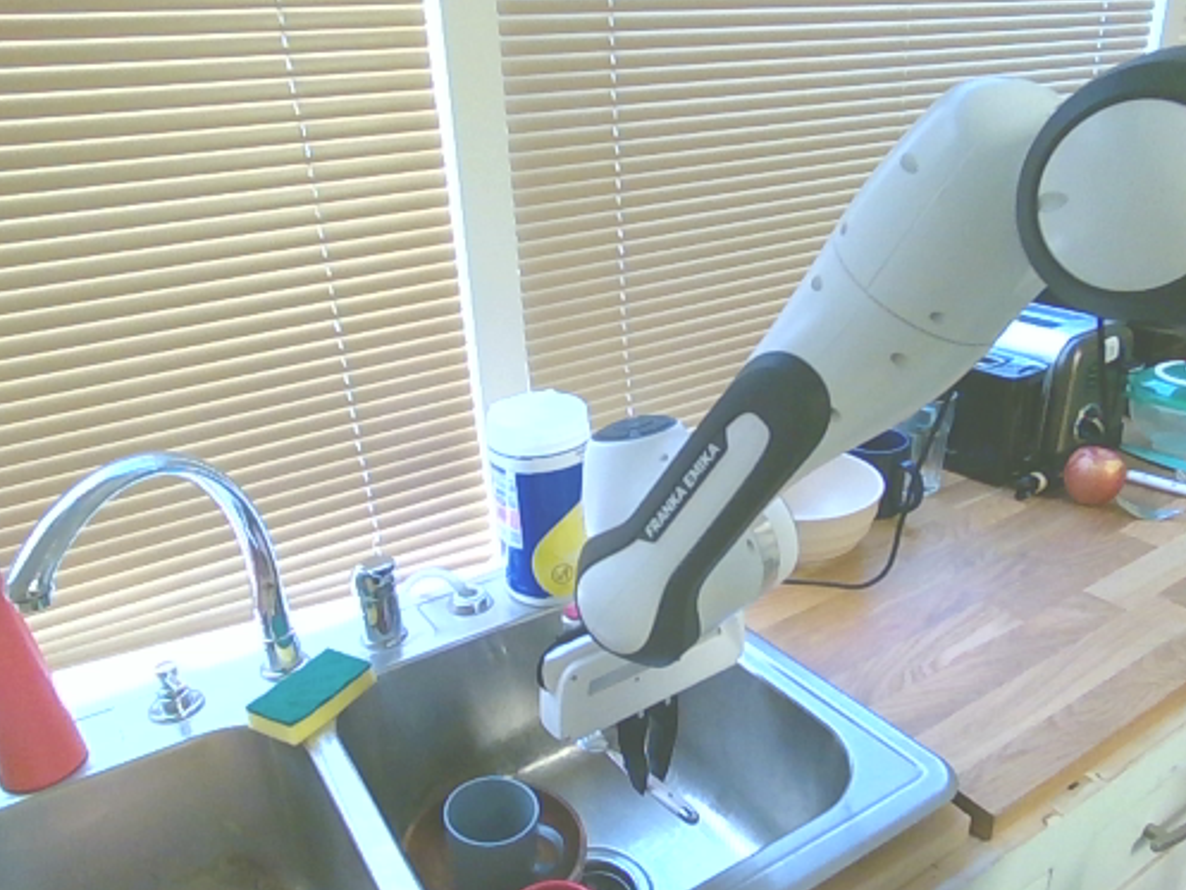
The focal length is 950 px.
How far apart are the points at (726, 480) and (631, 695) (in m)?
0.31
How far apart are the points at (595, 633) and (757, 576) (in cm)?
12.1
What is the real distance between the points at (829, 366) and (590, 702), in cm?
38.0
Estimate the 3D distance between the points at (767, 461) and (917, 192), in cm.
16.0
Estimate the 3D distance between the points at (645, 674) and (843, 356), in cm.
38.2
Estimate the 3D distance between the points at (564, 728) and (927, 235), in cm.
47.9
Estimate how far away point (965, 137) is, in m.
0.45
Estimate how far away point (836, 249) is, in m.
0.52
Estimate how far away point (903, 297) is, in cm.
48.9
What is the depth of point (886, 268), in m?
0.49
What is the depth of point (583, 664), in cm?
75.8
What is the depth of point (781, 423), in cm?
52.2
